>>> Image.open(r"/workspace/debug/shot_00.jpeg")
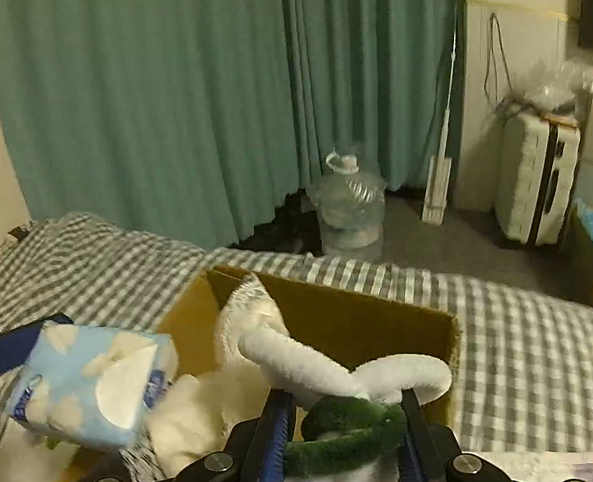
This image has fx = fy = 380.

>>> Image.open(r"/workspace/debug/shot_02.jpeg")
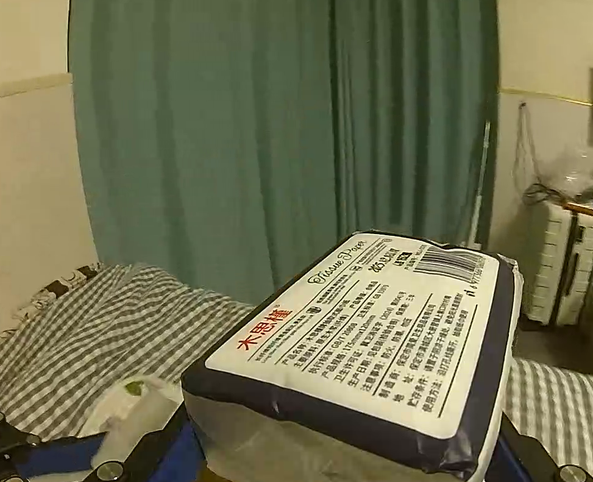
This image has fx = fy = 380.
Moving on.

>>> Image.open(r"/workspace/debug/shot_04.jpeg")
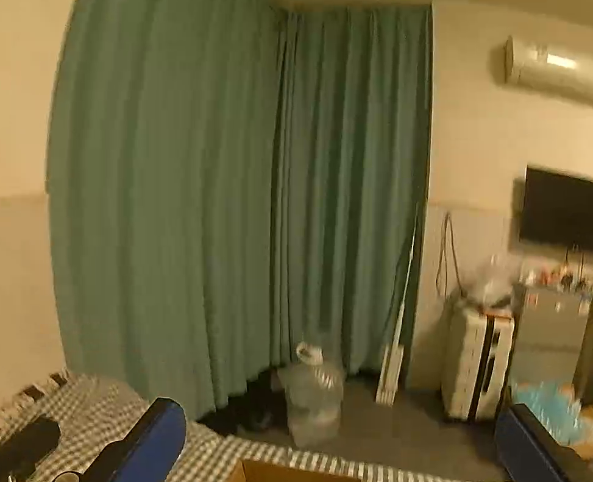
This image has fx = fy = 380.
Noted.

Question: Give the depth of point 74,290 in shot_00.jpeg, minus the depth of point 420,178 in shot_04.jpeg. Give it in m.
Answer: -1.62

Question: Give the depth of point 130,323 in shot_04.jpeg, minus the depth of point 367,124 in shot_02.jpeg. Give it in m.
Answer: -0.86

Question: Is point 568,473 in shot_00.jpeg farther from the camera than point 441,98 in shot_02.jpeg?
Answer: No.

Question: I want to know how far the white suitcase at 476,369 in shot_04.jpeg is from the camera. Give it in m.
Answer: 1.61

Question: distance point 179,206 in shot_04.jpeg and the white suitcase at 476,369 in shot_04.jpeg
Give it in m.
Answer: 1.54

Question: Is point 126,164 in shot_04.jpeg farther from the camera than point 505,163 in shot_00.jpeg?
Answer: No.

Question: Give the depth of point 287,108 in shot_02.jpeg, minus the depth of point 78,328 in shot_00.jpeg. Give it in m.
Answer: 1.50

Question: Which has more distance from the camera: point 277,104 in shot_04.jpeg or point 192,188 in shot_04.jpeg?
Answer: point 277,104 in shot_04.jpeg

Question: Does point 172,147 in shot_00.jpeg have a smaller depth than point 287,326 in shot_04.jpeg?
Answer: Yes.

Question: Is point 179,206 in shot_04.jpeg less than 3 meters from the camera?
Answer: Yes.

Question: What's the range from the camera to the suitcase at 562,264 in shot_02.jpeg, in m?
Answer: 1.35

